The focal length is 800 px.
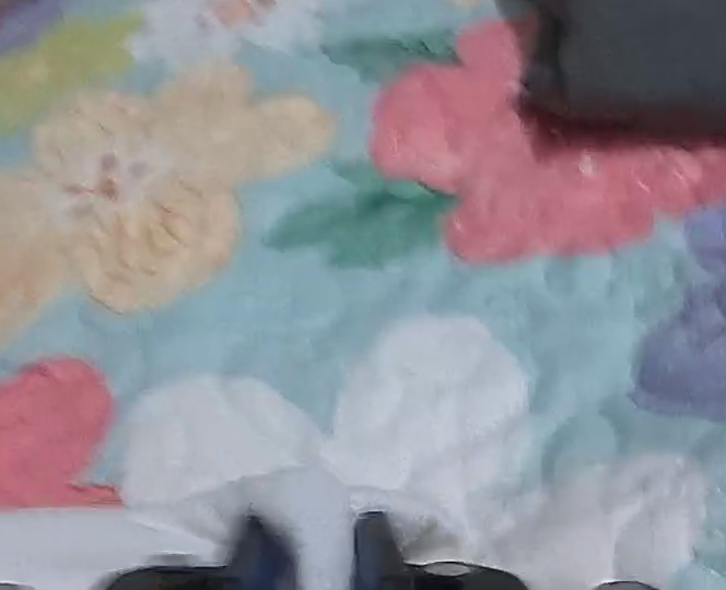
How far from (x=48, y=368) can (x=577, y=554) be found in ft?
0.55

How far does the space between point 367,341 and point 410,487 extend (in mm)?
53

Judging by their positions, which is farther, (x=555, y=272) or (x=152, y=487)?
(x=555, y=272)

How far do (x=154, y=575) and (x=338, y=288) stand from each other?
159mm

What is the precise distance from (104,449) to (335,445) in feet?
0.22

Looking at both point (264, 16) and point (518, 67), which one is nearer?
point (518, 67)

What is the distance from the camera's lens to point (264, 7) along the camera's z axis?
0.41 m

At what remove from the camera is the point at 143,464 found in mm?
208

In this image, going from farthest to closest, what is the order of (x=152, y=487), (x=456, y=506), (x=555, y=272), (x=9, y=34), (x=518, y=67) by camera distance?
(x=9, y=34)
(x=518, y=67)
(x=555, y=272)
(x=152, y=487)
(x=456, y=506)

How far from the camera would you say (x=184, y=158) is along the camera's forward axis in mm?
313

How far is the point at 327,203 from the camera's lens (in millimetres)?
275

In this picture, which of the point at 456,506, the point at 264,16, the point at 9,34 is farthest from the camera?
the point at 9,34

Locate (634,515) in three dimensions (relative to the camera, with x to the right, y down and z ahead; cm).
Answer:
(5.7, 4.5, 16.0)

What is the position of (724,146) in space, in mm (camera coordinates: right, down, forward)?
(124, -52, 257)

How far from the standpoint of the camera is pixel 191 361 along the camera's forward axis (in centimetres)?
23.3

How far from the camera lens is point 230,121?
0.33 metres

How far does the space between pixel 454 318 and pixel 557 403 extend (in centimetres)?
4.4

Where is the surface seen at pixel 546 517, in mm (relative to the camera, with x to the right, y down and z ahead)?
(39, 46, 164)

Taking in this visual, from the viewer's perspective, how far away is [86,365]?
9.38 inches

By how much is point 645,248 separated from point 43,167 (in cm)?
24.7

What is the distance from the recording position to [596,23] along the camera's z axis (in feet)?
0.86

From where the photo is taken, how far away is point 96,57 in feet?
1.34

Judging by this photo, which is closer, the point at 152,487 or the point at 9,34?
the point at 152,487
